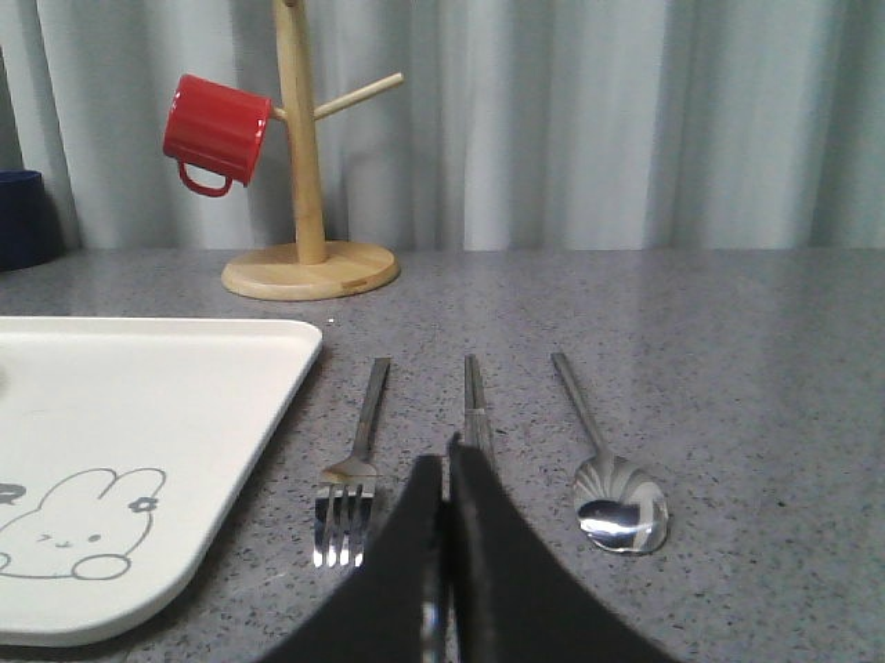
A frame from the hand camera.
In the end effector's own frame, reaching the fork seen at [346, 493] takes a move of 1.6 in left, 3.5 in down and 5.0 in forward.
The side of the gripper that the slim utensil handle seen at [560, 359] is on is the right.
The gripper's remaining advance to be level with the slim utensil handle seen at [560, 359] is 11.2 in.
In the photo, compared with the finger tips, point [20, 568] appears lower.
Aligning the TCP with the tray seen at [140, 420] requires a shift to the left.
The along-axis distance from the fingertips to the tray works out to 8.3 in.
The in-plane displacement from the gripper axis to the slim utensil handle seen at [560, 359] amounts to 2.8 in right and 4.0 in down.
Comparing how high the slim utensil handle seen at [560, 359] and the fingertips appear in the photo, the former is higher.
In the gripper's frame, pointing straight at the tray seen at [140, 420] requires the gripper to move down.
